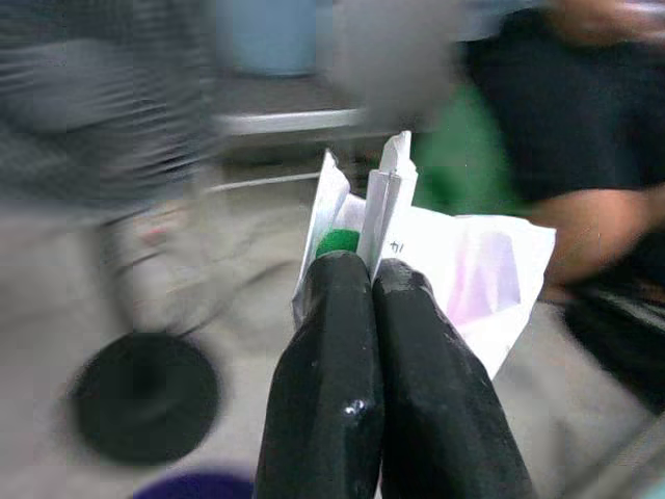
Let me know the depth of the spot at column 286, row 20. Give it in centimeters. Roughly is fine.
103 centimeters.
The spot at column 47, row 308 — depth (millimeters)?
916 millimeters.
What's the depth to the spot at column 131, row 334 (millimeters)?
748 millimeters.
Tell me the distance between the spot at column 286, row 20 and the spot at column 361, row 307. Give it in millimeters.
1129 millimeters.
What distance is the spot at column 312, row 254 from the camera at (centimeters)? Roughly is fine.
13 centimeters.
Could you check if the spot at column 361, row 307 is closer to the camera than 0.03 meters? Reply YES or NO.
NO.
